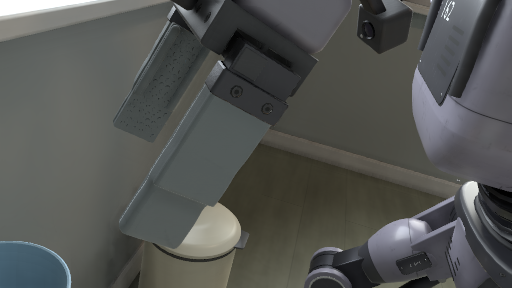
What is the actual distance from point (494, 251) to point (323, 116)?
5.819ft

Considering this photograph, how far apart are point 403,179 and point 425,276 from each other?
5.051 ft

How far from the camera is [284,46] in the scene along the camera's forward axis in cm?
17.5

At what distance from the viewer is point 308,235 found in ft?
5.94

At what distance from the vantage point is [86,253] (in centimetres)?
99.8

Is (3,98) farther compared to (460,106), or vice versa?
(3,98)

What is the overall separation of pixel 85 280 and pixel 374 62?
5.636ft

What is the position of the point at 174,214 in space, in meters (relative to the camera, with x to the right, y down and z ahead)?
(-0.035, 0.030, 0.184)

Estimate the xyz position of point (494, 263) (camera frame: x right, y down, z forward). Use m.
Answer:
(0.340, 0.170, 0.614)

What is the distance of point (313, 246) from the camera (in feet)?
5.74

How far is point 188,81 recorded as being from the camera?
0.27m

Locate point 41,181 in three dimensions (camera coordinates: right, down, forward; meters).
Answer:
(-0.363, 0.063, 0.729)

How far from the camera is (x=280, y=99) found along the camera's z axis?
17.0cm

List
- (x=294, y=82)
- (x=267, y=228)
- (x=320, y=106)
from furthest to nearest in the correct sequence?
(x=320, y=106), (x=267, y=228), (x=294, y=82)

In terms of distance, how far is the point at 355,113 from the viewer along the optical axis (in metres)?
2.33

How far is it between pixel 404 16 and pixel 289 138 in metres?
2.21

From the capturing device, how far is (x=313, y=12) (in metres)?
0.17

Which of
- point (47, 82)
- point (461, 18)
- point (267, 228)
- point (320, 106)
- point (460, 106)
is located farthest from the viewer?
point (320, 106)

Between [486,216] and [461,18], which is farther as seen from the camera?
[486,216]

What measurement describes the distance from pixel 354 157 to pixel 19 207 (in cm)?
196.1

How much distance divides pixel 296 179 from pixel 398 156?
0.61 m

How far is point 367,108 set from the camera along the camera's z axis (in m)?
2.31
